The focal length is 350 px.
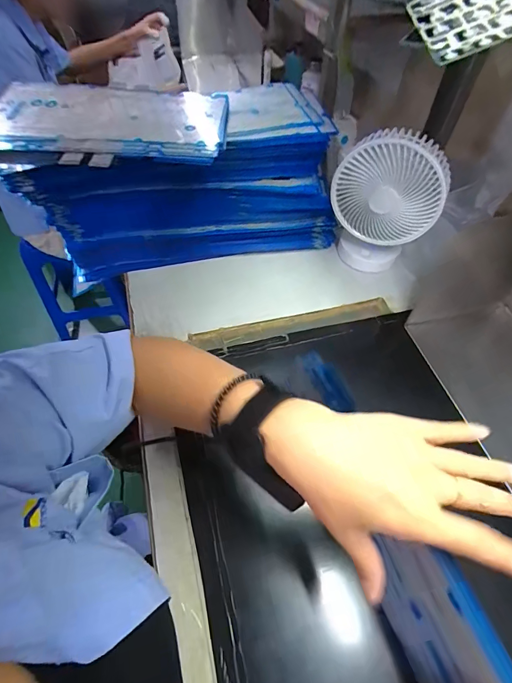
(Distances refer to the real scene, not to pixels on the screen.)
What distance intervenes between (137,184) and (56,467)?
37.1 centimetres

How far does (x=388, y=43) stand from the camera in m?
0.707

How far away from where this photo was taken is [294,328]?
1.647ft

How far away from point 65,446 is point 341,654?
0.284 m

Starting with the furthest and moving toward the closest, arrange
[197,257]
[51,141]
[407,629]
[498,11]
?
[197,257] > [51,141] > [407,629] > [498,11]

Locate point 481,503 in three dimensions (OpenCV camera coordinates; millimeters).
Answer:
(144, 104, 221)

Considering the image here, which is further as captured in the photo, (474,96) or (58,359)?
(474,96)

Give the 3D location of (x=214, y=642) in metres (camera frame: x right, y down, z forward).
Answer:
(-0.036, 0.259, 0.291)

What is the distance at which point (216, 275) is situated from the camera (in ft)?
1.958

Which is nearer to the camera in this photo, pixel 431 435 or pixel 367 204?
pixel 431 435

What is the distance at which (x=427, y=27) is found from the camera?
236mm

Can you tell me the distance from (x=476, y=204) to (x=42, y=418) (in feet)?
2.058

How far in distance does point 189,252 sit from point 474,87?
0.553m

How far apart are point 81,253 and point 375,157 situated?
432 millimetres

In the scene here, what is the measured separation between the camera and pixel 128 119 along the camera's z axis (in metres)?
0.452

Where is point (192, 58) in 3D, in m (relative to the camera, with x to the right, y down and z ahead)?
(-0.203, -0.897, 1.113)

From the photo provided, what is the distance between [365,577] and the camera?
0.234m

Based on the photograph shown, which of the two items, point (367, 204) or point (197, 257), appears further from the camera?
point (197, 257)

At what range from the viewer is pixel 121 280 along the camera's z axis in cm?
55.8

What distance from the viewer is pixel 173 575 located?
0.319 m

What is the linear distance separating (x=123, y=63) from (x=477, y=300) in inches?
46.41

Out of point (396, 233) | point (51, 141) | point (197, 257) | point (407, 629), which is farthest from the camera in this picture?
point (197, 257)

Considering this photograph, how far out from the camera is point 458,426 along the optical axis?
24.9 cm
